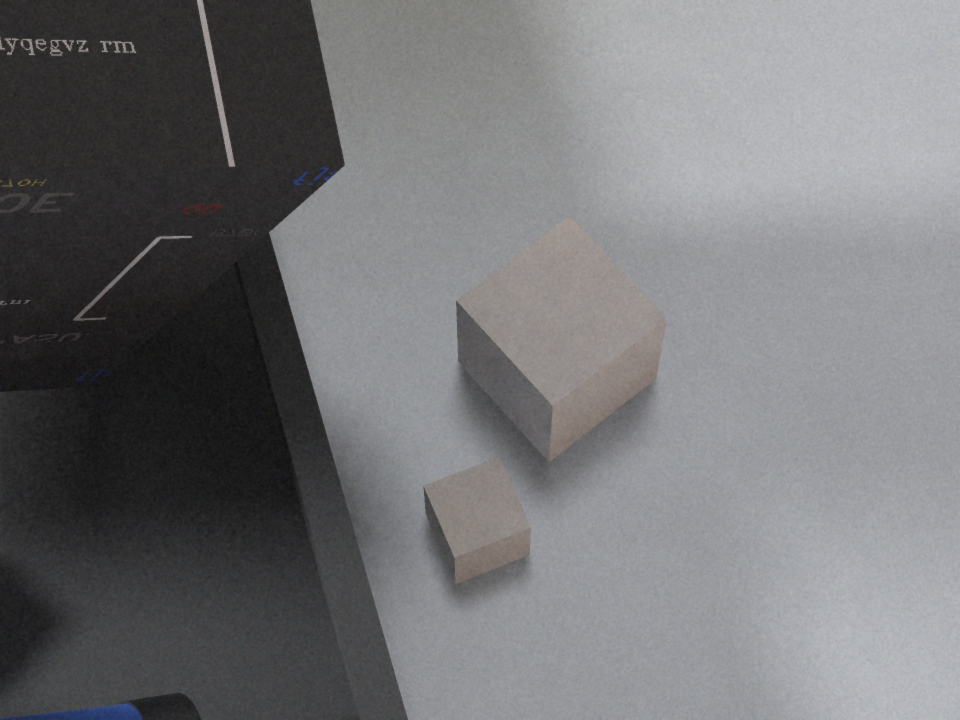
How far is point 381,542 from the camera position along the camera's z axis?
2.318 ft

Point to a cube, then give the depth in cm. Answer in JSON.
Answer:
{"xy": [559, 338], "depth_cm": 68.4}

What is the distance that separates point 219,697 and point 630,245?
20.8 cm

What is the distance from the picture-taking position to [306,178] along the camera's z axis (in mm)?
576

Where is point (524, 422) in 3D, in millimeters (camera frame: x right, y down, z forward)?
(14, 20, 712)

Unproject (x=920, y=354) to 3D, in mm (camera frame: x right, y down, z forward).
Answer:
(148, -2, 733)

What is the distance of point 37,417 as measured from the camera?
2.368ft

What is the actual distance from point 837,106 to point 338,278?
0.614 ft

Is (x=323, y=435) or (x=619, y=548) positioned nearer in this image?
(x=323, y=435)

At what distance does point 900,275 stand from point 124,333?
263mm

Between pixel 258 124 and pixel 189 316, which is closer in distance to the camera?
pixel 258 124

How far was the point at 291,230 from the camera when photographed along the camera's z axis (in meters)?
0.753

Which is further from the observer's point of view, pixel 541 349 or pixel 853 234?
pixel 853 234

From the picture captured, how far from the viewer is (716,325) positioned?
738 millimetres

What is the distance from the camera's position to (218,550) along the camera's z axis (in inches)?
27.66

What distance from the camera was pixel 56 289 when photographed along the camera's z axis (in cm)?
62.1

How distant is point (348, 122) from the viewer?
2.529ft

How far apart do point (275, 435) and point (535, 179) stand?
13.0 cm
